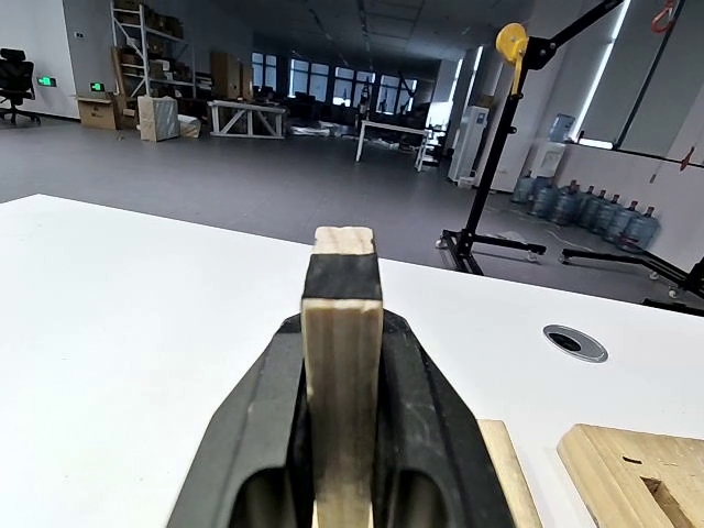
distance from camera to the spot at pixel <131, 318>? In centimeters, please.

27.9

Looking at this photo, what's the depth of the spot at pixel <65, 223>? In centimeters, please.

42.0

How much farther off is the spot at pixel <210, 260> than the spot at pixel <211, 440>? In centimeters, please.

33.4

